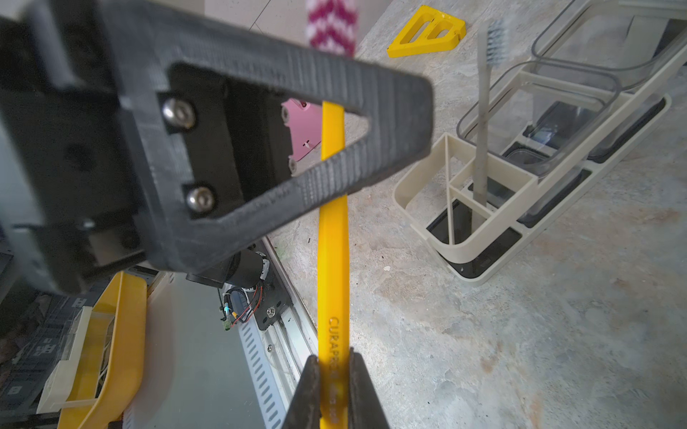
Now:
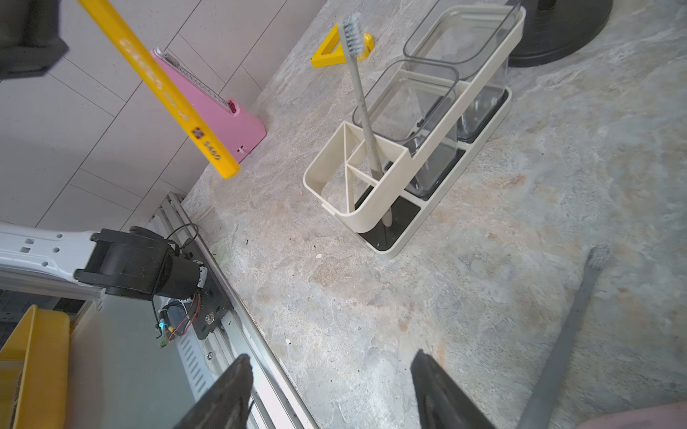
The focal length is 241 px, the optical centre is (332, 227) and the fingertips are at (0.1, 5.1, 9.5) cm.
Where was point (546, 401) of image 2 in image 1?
out of view
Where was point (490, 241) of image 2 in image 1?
[617, 288]
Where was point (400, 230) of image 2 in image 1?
[491, 257]
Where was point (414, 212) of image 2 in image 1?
[513, 239]
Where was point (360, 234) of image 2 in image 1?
[450, 261]
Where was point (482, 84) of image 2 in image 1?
[647, 95]
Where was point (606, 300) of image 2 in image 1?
out of view
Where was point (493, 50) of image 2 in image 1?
[672, 54]
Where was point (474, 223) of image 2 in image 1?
[594, 263]
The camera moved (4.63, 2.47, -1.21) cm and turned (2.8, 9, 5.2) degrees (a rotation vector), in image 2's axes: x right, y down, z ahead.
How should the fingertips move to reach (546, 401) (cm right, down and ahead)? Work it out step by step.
Same point in image 1: out of view, so can't triangulate
Estimated depth ~ 18.8 cm
Right of the camera ~ 16.8 cm
Down from the camera ~ 12.7 cm
Offset = (right, down, depth) - fingertips = (16.8, 12.7, 18.8) - (0.1, 5.1, 9.5) = (16.7, 7.6, 9.3) cm
Between the fingers? no
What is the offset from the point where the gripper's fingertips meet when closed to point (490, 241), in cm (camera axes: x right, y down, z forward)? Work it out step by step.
Same point in image 1: (617, 288)
Lens distortion: small
Without the rotation = (617, 288) rotated by (-2.8, -9, -5.2) degrees = (546, 270)
Parallax in x = 546 - 490 = 56 px
Pixels from centre = 546 - 332 = 214 px
Depth = (focal length * move right - pixels from centre * move ahead) / parallax = (241 * 4.63 - 214 * (-1.21)) / 56 = (1115.83 - (-258.94)) / 56 = 1374.77 / 56 = 24.5 cm
Right of the camera = (x - centre x) * depth / focal length = (490 - 332) * 24.5 / 241 = 16.1 cm
Down from the camera = (y - centre y) * depth / focal length = (241 - 227) * 24.5 / 241 = 1.4 cm
Offset = (right, down, depth) - fingertips = (16.1, 1.4, 24.5) - (0.1, 5.1, 9.5) = (16.0, -3.7, 15.0) cm
Between the fingers? no
